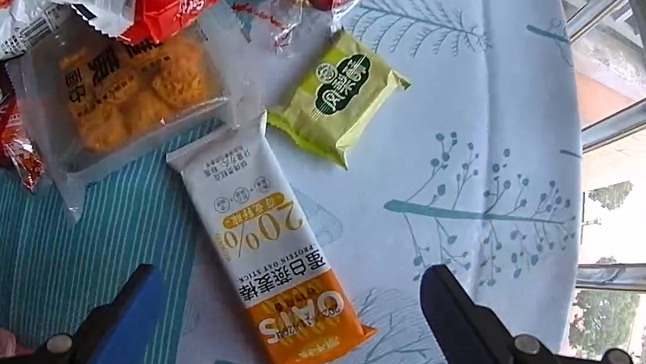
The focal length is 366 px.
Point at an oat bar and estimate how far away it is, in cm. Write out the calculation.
Pixel: (274, 252)
Endpoints: (225, 270), (310, 228)
Apparent size = sqrt((310 - 225)**2 + (270 - 228)**2) = 95 px
Real size ~ 4.3 cm
Depth = focal length * real size / apparent size = 366 * 4.3 / 95 = 16.6 cm
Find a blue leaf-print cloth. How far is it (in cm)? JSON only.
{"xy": [481, 91], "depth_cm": 19.9}
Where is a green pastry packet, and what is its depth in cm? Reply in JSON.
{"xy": [339, 97], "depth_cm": 17.8}
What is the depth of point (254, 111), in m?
0.171
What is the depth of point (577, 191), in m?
0.189
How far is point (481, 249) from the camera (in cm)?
18.1
